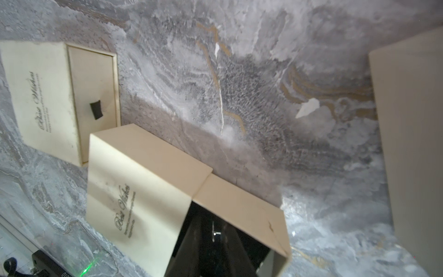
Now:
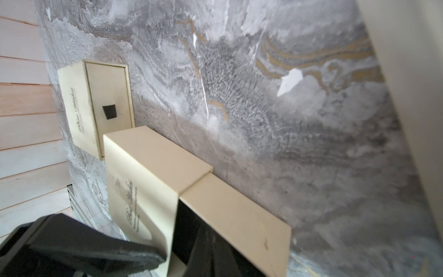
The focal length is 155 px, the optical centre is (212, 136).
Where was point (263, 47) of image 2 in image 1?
[289, 74]
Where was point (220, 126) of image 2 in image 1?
[236, 136]
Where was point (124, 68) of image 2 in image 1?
[112, 57]
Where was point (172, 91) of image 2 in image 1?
[181, 95]
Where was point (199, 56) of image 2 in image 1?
[220, 67]
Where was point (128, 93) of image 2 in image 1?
[115, 87]
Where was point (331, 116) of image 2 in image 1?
[337, 140]
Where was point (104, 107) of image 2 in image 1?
[91, 105]
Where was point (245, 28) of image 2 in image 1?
[274, 53]
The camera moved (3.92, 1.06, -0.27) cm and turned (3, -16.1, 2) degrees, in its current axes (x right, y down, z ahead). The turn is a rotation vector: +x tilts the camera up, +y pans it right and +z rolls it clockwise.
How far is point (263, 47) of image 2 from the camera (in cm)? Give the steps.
In image 1: (289, 74)
Lens distortion: small, but non-square pixels can throw off triangulation
Estimated depth ≈ 7.5 cm
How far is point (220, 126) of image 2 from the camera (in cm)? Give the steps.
In image 1: (236, 136)
Lens distortion: small
Without the rotation = (236, 136) rotated by (-3, 16.1, -2) degrees = (284, 143)
Disparity in x = 284 - 220 = 64 px
Pixels from centre = 284 - 212 = 72 px
Depth = (focal length × move right - pixels from centre × move ahead) / disparity = (155 × 3.92 - 72 × (-0.27)) / 64 = (607.6 - (-19.44)) / 64 = 627.04 / 64 = 9.8 cm
